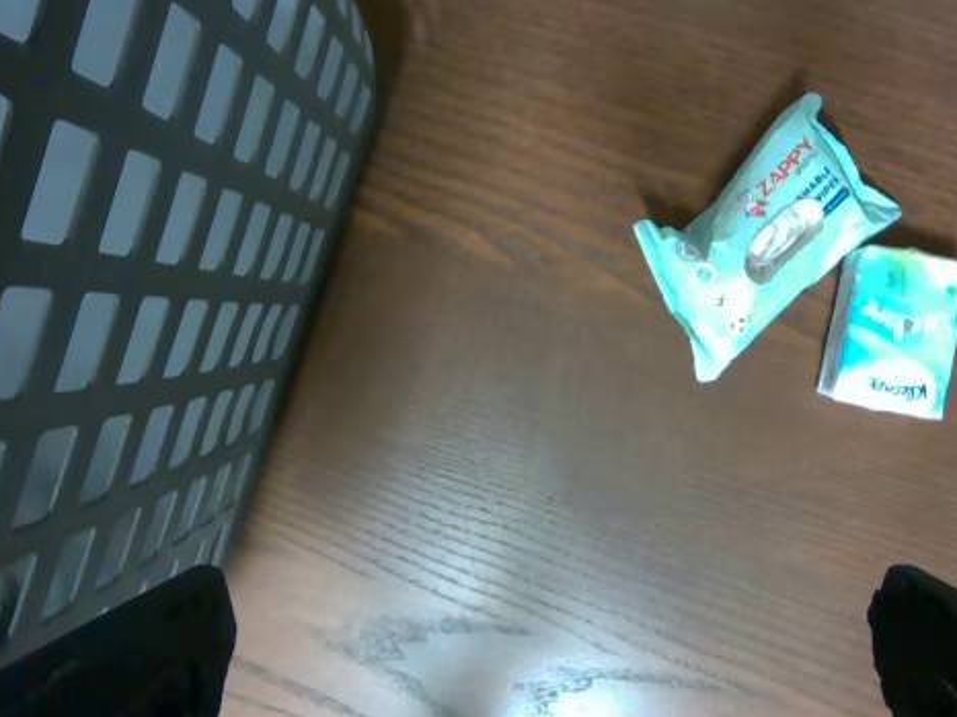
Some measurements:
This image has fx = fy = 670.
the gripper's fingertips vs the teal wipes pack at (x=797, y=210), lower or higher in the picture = Lower
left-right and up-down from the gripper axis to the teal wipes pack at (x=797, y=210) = Right 112 mm and up 5 mm
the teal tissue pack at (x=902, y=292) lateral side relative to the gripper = Right
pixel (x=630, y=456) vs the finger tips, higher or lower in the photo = Higher
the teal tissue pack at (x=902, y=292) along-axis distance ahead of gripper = 217 mm
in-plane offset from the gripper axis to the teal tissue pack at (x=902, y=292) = Right 163 mm and down 30 mm
